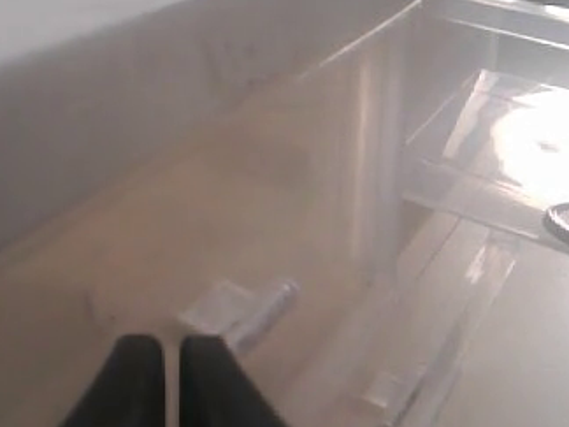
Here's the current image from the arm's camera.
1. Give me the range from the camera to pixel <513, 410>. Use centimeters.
41.3 centimetres
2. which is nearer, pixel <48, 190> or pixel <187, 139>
pixel <48, 190>
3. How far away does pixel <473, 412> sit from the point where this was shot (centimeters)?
41.2 centimetres
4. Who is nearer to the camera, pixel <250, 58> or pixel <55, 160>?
pixel <55, 160>
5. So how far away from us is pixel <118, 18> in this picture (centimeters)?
10.6 centimetres
